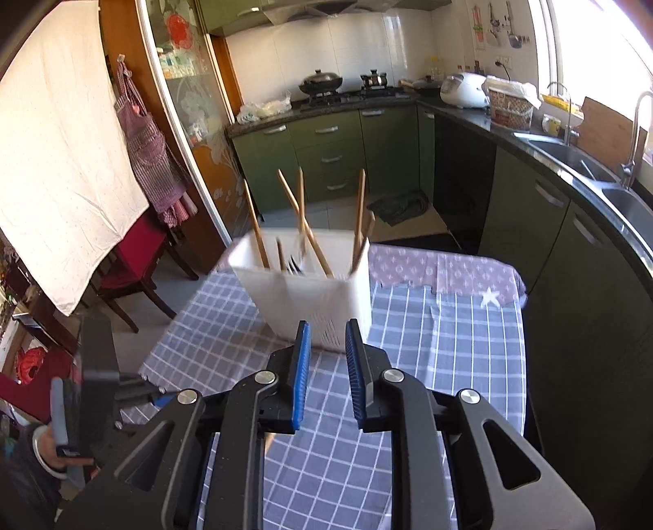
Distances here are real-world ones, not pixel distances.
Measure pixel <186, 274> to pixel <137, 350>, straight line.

0.7 m

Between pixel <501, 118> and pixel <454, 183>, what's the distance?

0.5 m

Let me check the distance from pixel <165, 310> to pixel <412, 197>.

1.9 m

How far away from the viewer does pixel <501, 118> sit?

0.7 m

